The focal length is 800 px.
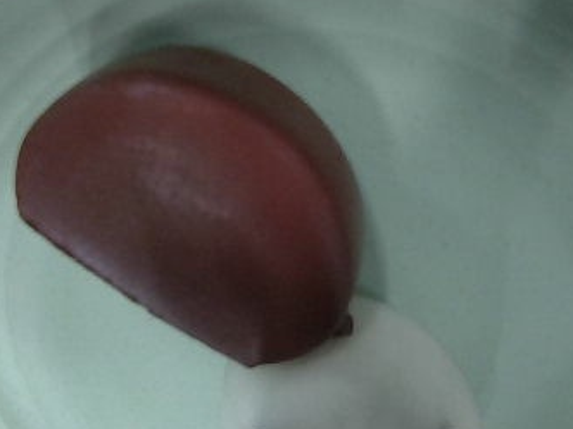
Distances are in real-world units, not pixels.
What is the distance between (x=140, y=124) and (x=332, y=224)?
0.115 ft

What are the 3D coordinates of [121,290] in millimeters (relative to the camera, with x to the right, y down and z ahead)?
(-28, 13, 139)

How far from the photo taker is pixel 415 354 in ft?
0.533

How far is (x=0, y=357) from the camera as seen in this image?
18.6 cm

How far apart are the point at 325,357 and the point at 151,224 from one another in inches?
1.82

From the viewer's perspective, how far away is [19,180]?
0.134m

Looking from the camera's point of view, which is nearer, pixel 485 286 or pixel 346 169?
pixel 346 169

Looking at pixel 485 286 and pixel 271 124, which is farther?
pixel 485 286

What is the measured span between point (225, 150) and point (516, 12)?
0.055 metres

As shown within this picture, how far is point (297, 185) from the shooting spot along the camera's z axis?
129 mm

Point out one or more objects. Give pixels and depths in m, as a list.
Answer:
- reddish-brown bun (199, 221): 0.129 m
- pale green plate (572, 131): 0.150 m
- white bun (363, 426): 0.151 m

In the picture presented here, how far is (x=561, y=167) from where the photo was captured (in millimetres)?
155

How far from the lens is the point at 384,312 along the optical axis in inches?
6.67

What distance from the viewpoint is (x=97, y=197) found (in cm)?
13.0

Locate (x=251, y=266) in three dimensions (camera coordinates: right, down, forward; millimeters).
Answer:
(-6, 9, 132)

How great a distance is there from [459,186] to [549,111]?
0.076 feet

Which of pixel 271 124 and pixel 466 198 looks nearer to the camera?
pixel 271 124

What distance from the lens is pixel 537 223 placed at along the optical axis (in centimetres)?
16.2
